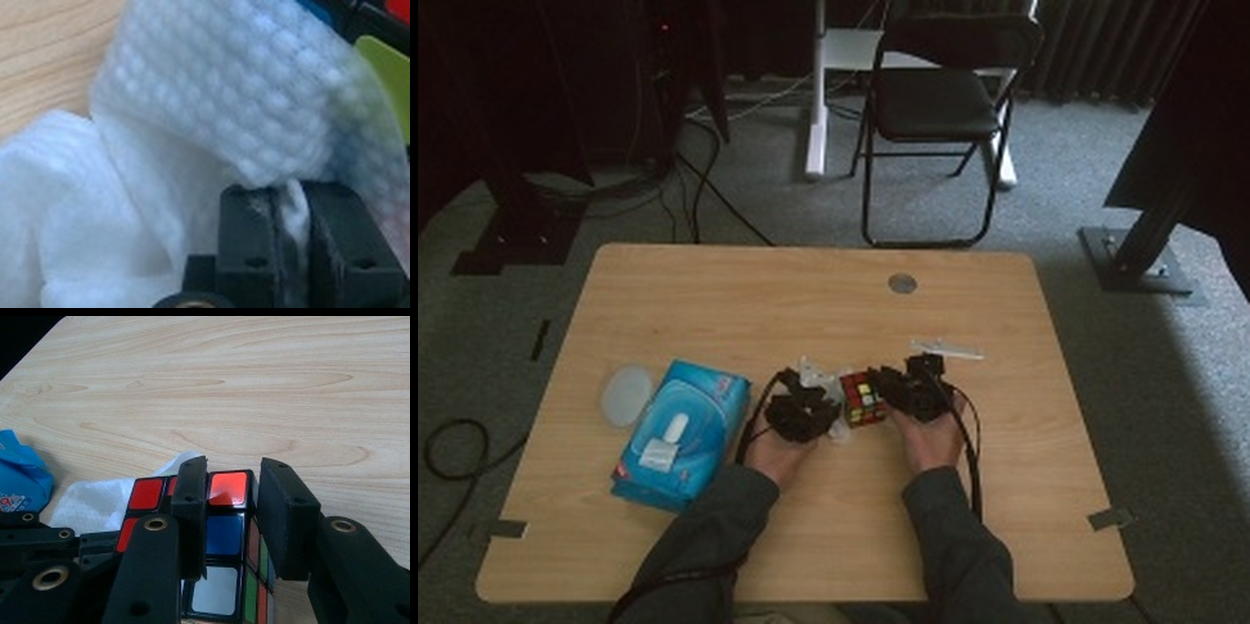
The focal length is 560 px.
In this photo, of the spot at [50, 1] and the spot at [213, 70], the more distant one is the spot at [50, 1].
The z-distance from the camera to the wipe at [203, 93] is 3.6 in.
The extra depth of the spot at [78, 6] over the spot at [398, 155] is 2.6 in.
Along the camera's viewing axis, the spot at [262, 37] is 3.3 in out.
